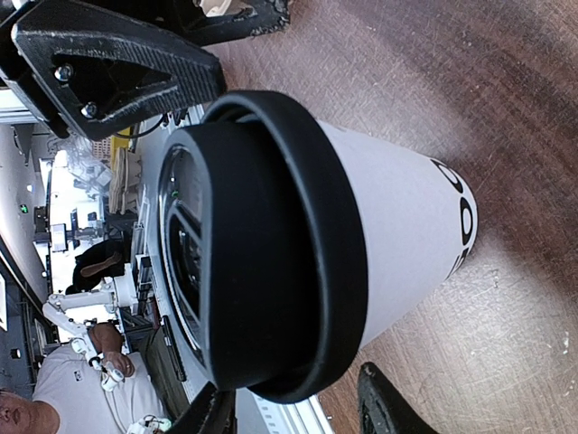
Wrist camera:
How far off is point (456, 71) from whoever took this picture? Tell me briefly.
Its depth is about 12.6 cm.
If I'm looking through this camera, how far away is point (112, 102)? Tell me briefly.
10.3 cm from the camera.
Depth of point (100, 367) minus depth of point (486, 122)? Tell me briefly.
Just about 65.4 cm.
What is the distance between the camera and point (235, 333)? Tell me briefly.
Its depth is about 5.2 cm.
In the actual world, point (486, 122) is how far from point (101, 100)? Tell me briefly.
Just about 16.6 cm.
